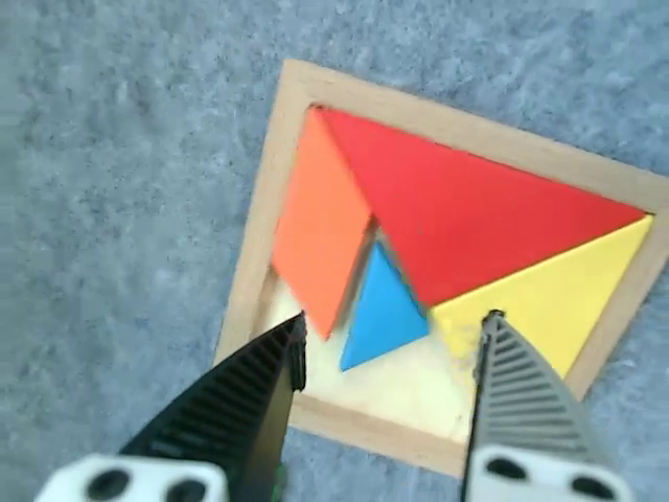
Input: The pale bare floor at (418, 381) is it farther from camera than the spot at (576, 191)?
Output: yes
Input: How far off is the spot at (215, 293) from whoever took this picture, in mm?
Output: 163 mm
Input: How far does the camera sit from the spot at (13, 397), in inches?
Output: 8 in
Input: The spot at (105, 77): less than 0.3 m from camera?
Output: yes
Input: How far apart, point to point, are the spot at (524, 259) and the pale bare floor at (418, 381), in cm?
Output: 6 cm
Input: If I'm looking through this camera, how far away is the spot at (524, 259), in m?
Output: 0.14 m
